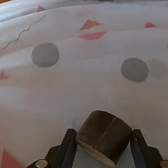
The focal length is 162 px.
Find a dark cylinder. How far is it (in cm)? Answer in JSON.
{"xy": [102, 141], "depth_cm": 9.6}
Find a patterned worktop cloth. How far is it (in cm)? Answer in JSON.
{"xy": [130, 75], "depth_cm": 17.2}
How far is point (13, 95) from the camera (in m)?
0.144
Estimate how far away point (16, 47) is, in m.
0.182
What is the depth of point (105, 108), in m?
0.148
